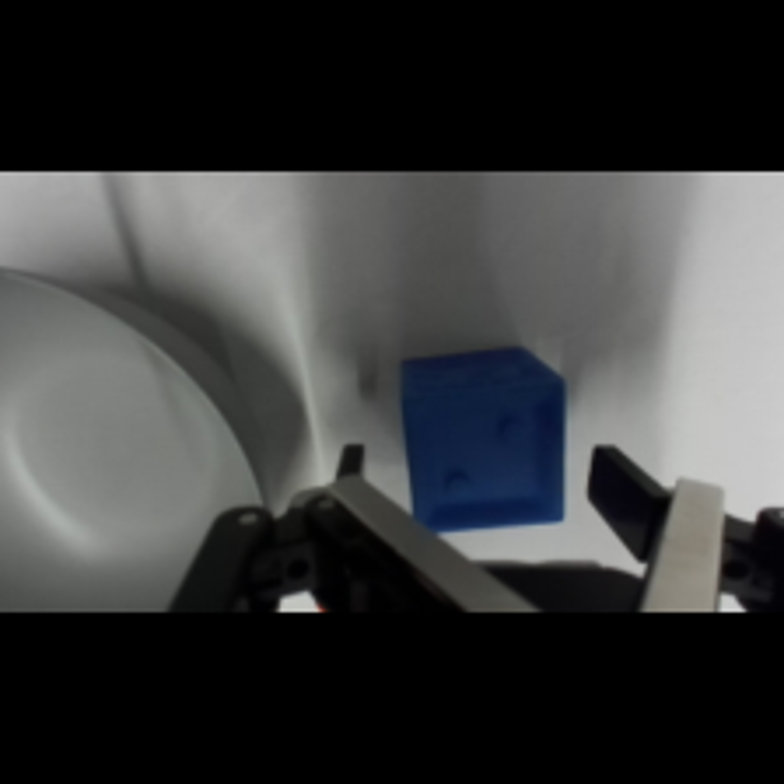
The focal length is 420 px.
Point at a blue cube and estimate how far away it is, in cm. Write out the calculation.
Location: (484, 435)
Opposite edges: (406, 446), (566, 433)
Size in the image = √((566 − 406)² + (446 − 433)²) = 161 px
Real size ≈ 5.3 cm
Distance from the camera = focal length × real size / size in the image = 420 × 5.3 / 161 = 13.8 cm
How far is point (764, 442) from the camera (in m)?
0.189
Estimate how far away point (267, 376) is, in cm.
18.2
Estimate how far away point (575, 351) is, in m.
0.178
